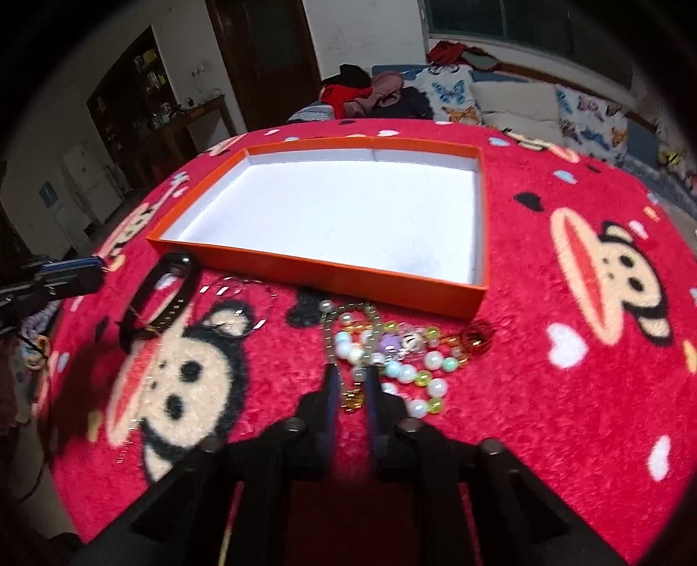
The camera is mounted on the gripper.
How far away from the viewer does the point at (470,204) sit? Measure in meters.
around 0.205 m
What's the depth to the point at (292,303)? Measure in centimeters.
around 17.1 cm
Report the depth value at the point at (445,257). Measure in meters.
around 0.173 m
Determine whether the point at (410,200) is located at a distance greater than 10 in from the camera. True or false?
false
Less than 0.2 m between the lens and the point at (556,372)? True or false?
true
